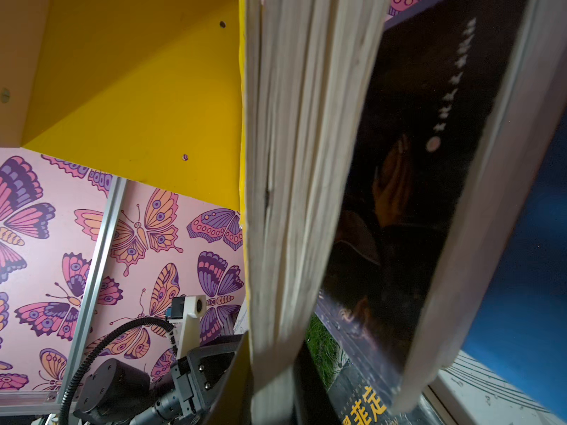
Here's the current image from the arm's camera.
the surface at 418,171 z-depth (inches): 3.9
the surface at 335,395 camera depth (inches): 12.7
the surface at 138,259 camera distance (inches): 24.8
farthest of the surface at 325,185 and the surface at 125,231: surface at 125,231
